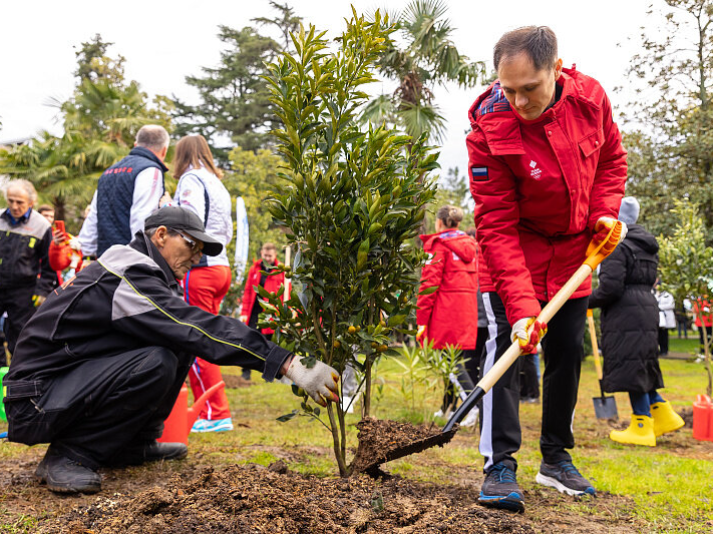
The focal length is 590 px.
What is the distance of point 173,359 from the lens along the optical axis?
10.5 feet

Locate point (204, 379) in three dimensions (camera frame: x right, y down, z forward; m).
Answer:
(-1.26, 0.93, 4.87)

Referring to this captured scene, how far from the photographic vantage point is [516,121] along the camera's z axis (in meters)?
2.95

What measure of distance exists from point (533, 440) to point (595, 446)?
55 cm

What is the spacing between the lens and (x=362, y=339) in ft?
9.18

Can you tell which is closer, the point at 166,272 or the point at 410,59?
the point at 166,272

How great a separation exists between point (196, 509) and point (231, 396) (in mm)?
5451

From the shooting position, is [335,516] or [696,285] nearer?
[335,516]

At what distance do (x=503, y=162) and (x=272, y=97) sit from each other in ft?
3.97

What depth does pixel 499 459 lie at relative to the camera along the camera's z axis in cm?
305

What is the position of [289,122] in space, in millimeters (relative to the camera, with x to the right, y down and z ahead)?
(-326, -700, 2867)

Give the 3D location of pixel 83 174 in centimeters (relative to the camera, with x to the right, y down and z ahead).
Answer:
(-636, -215, 1371)

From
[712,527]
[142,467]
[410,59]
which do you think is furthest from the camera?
[410,59]

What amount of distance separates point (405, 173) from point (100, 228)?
291cm

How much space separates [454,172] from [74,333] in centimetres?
4367

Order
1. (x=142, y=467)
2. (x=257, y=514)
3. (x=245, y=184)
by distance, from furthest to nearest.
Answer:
1. (x=245, y=184)
2. (x=142, y=467)
3. (x=257, y=514)

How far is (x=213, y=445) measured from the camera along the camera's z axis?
4.28 m

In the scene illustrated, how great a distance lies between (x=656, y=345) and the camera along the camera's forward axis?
5478 millimetres

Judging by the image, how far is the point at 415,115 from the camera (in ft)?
46.2

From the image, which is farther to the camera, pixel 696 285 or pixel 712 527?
pixel 696 285

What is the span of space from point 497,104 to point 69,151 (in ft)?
43.3

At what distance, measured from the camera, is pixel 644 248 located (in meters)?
5.51

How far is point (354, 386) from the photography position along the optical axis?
6.41 m
